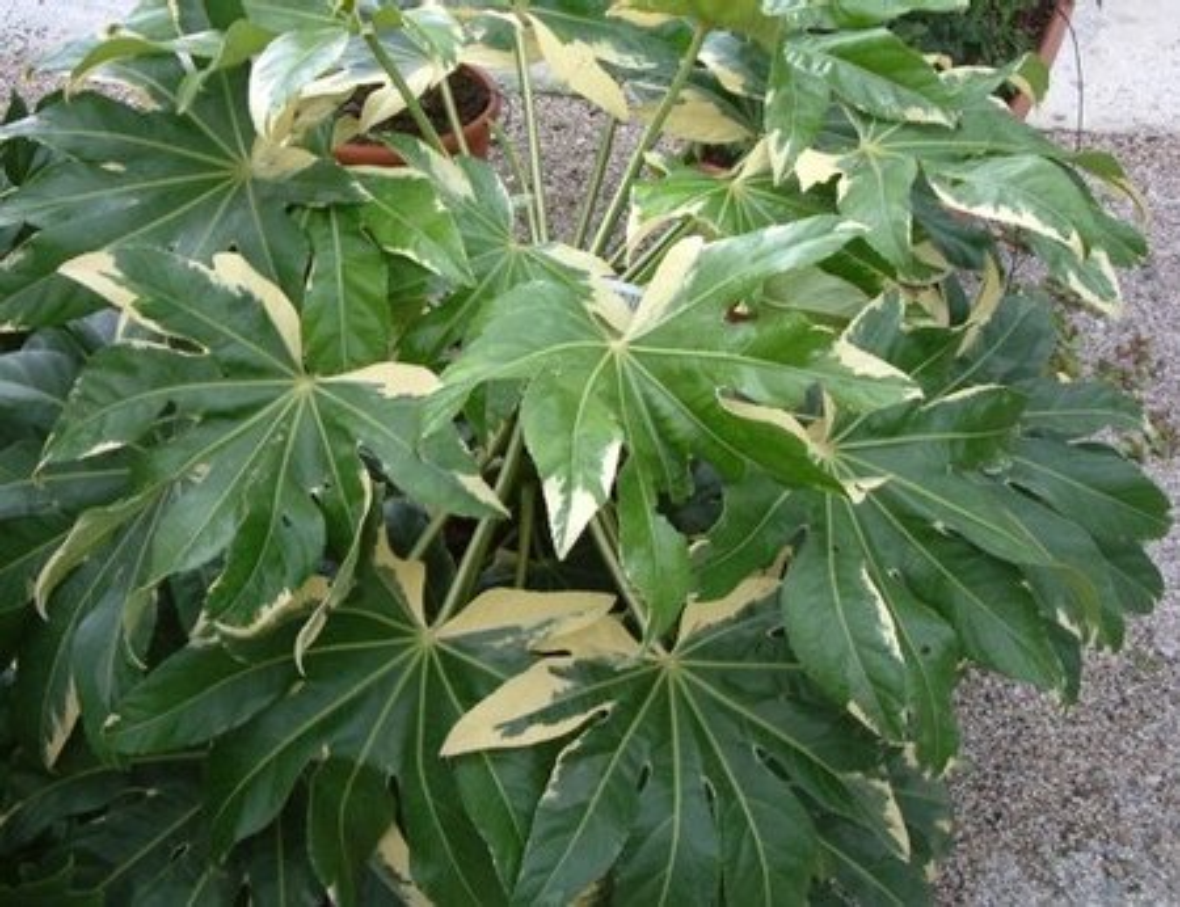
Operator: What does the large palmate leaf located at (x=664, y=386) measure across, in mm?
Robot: About 227 millimetres
